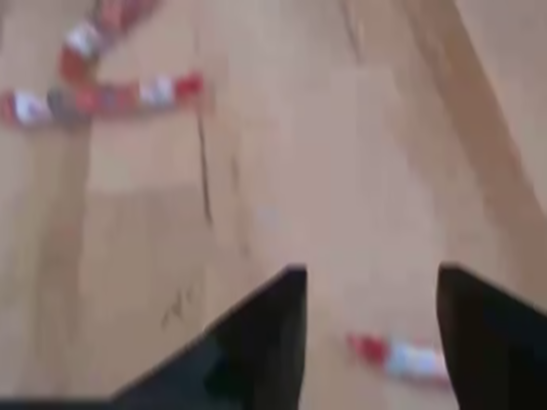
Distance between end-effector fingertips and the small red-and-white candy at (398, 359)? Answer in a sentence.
Distance is 6.8 centimetres.
